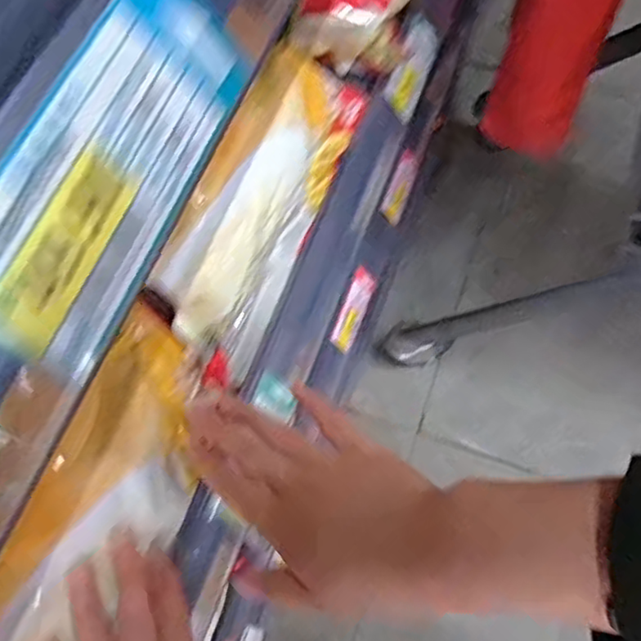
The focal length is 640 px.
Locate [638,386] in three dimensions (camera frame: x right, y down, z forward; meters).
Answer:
(0.543, 0.112, 1.091)

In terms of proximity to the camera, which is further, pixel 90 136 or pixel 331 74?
pixel 331 74

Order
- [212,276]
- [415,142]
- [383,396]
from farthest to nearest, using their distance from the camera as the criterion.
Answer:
[383,396], [415,142], [212,276]

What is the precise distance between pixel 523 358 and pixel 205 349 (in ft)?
2.65

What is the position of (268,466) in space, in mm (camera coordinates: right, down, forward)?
(-27, 77, 335)

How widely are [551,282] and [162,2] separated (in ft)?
3.56

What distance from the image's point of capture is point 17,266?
0.417 ft

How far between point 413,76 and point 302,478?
1.222ft

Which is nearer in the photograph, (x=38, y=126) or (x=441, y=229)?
(x=38, y=126)

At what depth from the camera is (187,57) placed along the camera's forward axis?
155 millimetres

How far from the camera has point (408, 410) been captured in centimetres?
106.7

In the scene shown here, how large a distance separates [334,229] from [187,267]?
136mm

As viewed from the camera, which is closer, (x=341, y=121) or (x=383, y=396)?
(x=341, y=121)

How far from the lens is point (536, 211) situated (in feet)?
3.74

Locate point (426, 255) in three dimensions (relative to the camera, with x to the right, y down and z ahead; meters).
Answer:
(0.189, -0.116, 1.140)

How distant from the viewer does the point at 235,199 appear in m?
0.39

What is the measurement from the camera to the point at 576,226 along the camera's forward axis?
1.12 m

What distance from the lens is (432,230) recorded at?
1140 millimetres

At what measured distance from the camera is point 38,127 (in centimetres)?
13.1

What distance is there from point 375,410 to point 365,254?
28.2cm

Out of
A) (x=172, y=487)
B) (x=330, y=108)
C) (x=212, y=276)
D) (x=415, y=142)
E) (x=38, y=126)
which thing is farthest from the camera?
(x=415, y=142)

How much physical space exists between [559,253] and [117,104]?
1111 millimetres

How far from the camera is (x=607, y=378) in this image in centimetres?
109.1
